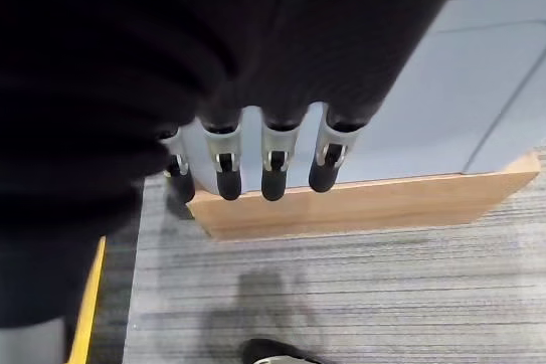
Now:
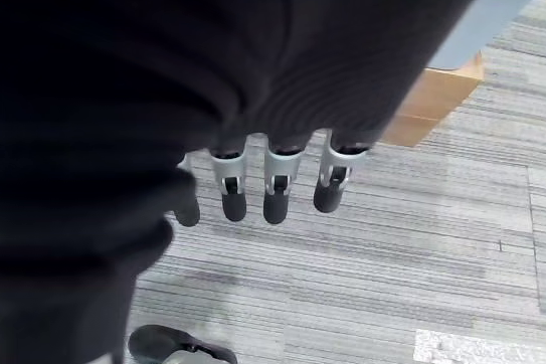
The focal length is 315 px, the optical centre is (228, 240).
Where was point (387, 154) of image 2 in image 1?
[442, 237]
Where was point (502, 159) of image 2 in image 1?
out of view
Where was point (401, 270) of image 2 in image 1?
out of view
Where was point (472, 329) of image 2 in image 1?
out of view
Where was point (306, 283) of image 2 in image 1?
out of view
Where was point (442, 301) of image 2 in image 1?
out of view
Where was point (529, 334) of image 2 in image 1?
out of view
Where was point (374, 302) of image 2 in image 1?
out of view
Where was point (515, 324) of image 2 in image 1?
out of view
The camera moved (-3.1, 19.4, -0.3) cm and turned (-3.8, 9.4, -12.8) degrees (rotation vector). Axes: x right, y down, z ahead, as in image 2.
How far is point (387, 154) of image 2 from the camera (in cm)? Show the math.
Match in image 1: (442, 237)
Lens distortion: small
Corrected for the turn = (442, 237) rotated by (3.8, -9.4, 12.8) degrees = (372, 255)
Disparity in y = 255 - 154 = 101 px
Pixels from centre = 255 - 240 = 15 px
Depth = (focal length * move down - pixels from centre * move ahead) / disparity = (315 * 19.4 - 15 * (-0.3)) / 101 = (6111 - (-4.5)) / 101 = 6115.5 / 101 = 60.5 cm
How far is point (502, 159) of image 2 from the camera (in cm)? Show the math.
Match in image 1: out of view, so can't triangulate
Depth by eye: about 59.6 cm
